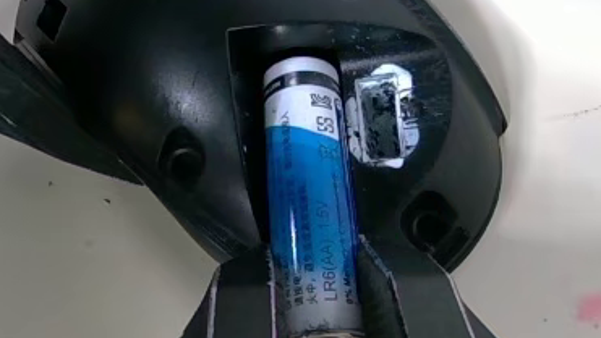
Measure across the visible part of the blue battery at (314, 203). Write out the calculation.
True size ≈ 1.3 cm
Edges: (268, 207), (352, 201)
Size in the image = sqrt((352 - 268)^2 + (207 - 201)^2) = 84 px
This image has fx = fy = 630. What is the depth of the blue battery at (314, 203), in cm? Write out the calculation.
Distance = focal length * true size / size in the image = 630 * 1.3 / 84 = 9.8 cm
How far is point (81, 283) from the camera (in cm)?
13.8
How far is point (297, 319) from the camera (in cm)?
9.0
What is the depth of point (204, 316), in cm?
7.9
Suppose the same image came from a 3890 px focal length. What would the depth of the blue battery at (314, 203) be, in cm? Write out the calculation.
Distance = focal length * true size / size in the image = 3890 * 1.3 / 84 = 60.2 cm
